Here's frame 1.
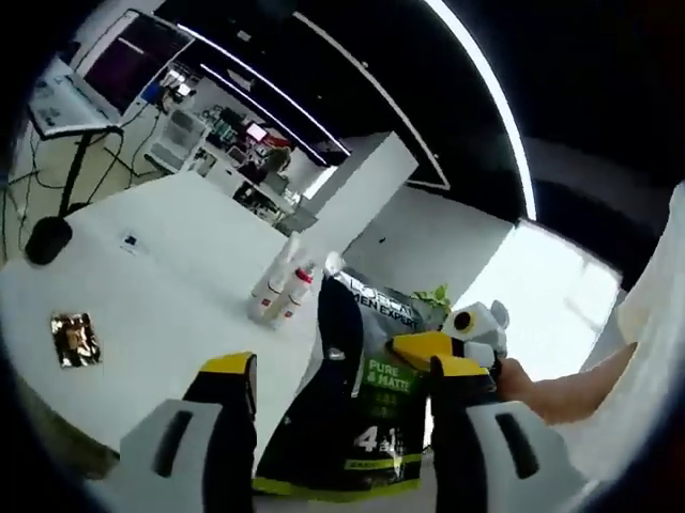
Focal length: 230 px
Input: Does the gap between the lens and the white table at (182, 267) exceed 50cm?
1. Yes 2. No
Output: 2
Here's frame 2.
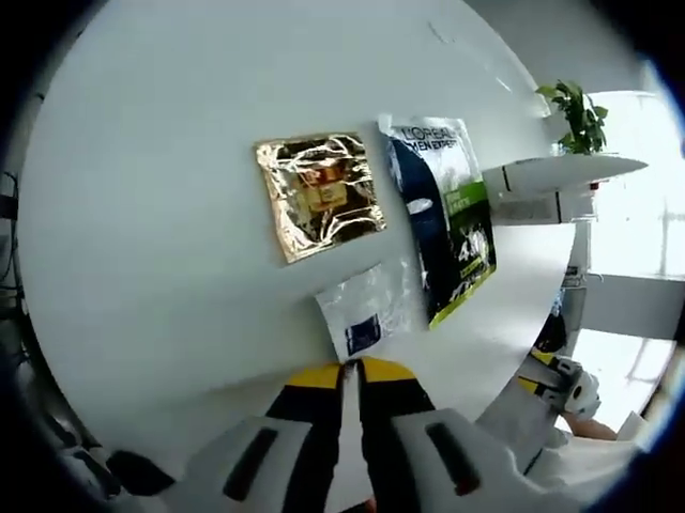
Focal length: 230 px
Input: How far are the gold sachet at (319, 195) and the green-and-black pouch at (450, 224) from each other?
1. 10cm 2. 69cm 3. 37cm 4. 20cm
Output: 1
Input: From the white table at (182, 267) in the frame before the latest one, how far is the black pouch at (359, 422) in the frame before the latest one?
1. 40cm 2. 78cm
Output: 1
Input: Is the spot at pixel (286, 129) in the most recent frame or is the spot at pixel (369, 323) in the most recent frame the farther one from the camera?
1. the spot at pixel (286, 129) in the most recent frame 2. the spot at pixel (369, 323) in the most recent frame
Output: 2
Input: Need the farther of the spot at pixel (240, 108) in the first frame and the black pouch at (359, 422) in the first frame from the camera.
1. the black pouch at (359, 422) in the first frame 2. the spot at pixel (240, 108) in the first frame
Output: 2
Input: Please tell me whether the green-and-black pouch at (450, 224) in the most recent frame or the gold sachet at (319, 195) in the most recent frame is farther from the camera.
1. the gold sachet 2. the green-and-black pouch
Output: 2
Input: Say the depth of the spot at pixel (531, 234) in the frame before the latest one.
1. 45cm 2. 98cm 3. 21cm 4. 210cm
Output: 4
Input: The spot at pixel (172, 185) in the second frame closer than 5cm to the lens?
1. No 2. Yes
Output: 1
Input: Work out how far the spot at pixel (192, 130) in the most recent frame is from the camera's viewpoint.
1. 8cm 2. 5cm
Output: 1
